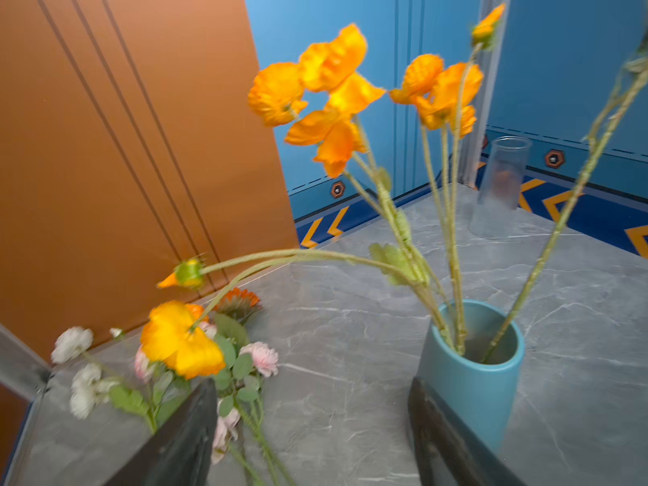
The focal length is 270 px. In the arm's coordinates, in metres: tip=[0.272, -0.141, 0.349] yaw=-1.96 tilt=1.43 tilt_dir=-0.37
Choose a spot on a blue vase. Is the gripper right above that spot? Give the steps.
Blue vase: at (475, 387)
Where the gripper would land: below the picture
Offset right in the picture ≈ 0.119 m
Offset up in the picture ≈ 0.069 m
Picture right, in the arm's axes = (cos(yaw), sin(yaw)) = (cos(-1.96), sin(-1.96)) = (-0.379, -0.925)
Picture up, in the arm's axes = (-sin(yaw), cos(yaw)) = (0.925, -0.379)
Move = offset right · picture right + offset up · picture up = 0.119 · (-0.379, -0.925) + 0.069 · (0.925, -0.379) = (0.019, -0.136) m
Target = tip + move = (0.272, -0.141) + (0.019, -0.136) = (0.291, -0.277) m
Length of the move = √(0.019² + (-0.136)²) = 0.137 m
Lined up (within 0.02 m)? 0.137 ≥ 0.02, so no
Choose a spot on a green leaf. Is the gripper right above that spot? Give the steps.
Green leaf: at (243, 365)
Where the gripper would land: below the picture
Offset right in the picture ≈ -0.144 m
Offset up in the picture ≈ 0.200 m
Picture right, in the arm's axes = (cos(yaw), sin(yaw)) = (cos(-1.96), sin(-1.96)) = (-0.379, -0.925)
Picture up, in the arm's axes = (-sin(yaw), cos(yaw)) = (0.925, -0.379)
Move = offset right · picture right + offset up · picture up = -0.144 · (-0.379, -0.925) + 0.200 · (0.925, -0.379) = (0.240, 0.057) m
Target = tip + move = (0.272, -0.141) + (0.240, 0.057) = (0.512, -0.084) m
Length of the move = √(0.240² + 0.057²) = 0.247 m
Lined up (within 0.02 m)? 0.247 ≥ 0.02, so no
